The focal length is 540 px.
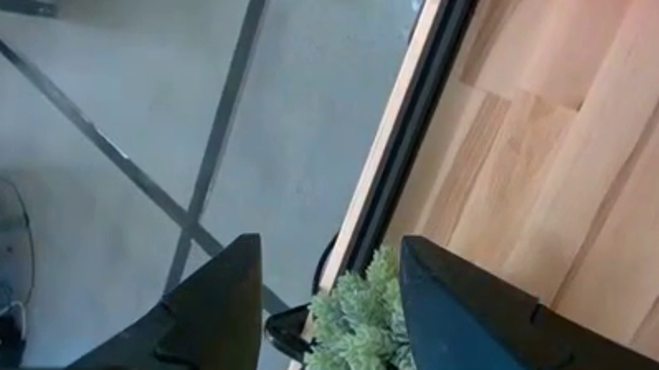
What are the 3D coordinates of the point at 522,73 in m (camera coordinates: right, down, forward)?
(0.135, -0.079, 0.385)

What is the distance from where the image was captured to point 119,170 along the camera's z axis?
2.26 m

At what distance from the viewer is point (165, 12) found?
78.74 inches

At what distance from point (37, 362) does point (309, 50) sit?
98.13 inches

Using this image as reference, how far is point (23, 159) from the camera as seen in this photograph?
288.5 centimetres

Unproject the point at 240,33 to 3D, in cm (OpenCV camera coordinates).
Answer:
(-29.9, -50.4, 174.9)

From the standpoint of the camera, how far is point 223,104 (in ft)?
5.98

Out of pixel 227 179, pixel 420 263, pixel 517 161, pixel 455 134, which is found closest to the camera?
pixel 420 263

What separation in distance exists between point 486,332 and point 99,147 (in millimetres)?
2522

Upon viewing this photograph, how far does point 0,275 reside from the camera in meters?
3.17

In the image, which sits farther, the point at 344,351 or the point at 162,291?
the point at 162,291

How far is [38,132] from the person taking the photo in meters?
2.75

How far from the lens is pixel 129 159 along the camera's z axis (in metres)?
2.21

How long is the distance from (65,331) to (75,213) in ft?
2.07

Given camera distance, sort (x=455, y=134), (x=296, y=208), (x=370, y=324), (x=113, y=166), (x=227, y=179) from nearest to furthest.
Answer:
(x=370, y=324) < (x=455, y=134) < (x=296, y=208) < (x=227, y=179) < (x=113, y=166)

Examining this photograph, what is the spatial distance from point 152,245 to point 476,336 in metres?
2.20

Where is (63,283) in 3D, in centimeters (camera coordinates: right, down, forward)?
(-136.8, 50.6, 265.5)

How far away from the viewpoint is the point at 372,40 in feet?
4.70

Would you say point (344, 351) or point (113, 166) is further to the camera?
point (113, 166)

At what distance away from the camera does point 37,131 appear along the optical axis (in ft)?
9.06

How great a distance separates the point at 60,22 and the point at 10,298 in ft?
5.58

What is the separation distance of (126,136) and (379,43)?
4.239 ft
